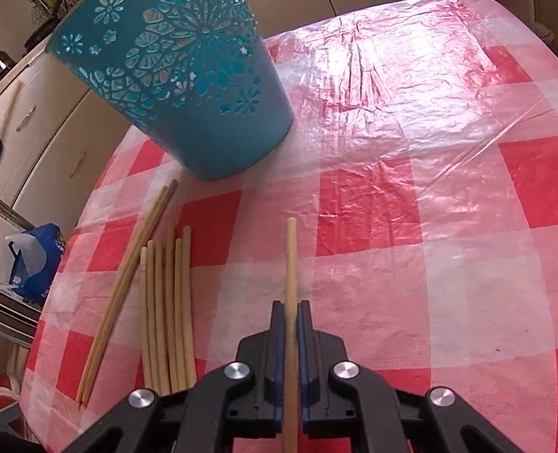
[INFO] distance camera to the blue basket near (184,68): 14.9 cm.
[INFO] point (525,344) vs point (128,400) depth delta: 2.5 cm.
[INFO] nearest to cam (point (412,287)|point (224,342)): Point (412,287).
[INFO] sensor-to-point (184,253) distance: 19.7 cm.
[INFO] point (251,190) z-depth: 20.6 cm.
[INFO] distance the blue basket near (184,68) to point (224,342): 15.1 cm.
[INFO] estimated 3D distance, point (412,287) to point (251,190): 12.4 cm.
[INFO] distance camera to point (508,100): 14.6 cm.
